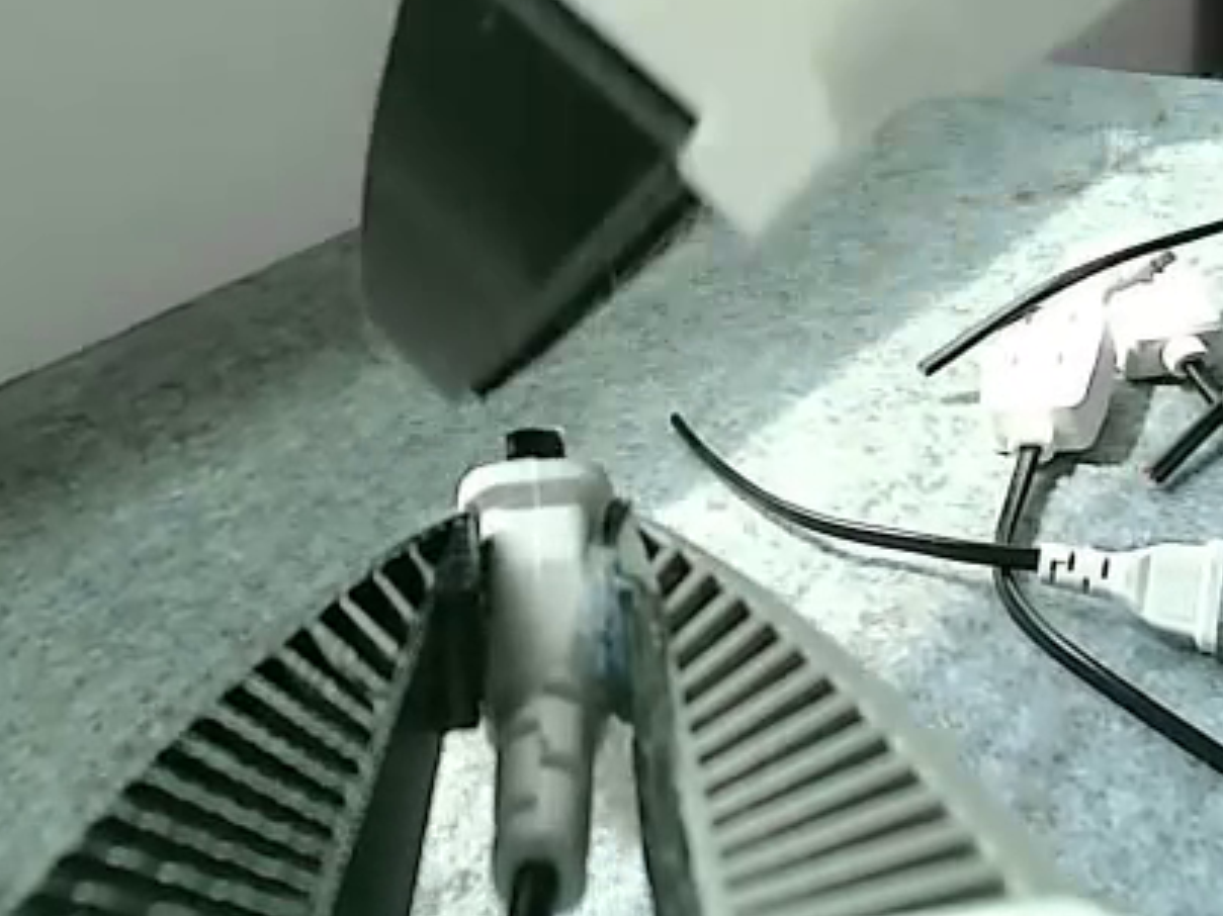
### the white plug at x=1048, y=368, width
approximately 3.4 cm

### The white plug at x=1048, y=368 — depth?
approximately 36.7 cm

